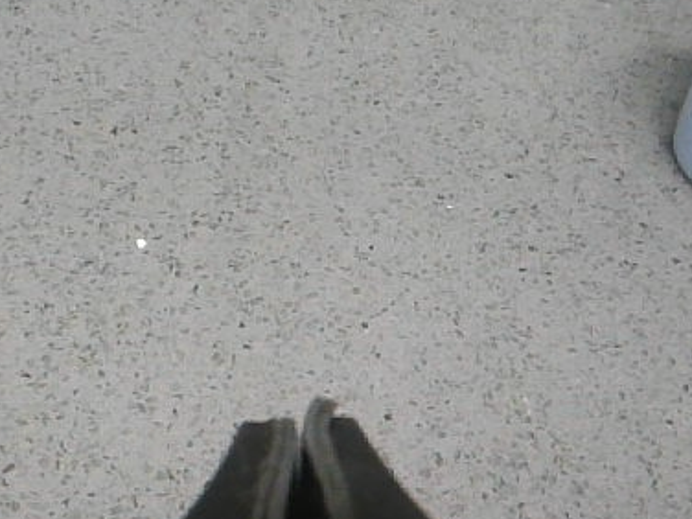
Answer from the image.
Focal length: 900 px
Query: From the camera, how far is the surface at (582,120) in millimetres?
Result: 378
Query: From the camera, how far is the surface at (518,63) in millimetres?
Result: 390
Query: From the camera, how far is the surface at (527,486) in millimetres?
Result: 281
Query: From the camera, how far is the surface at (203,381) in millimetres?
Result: 277
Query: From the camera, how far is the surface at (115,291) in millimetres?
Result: 288
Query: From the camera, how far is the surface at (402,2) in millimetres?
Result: 397
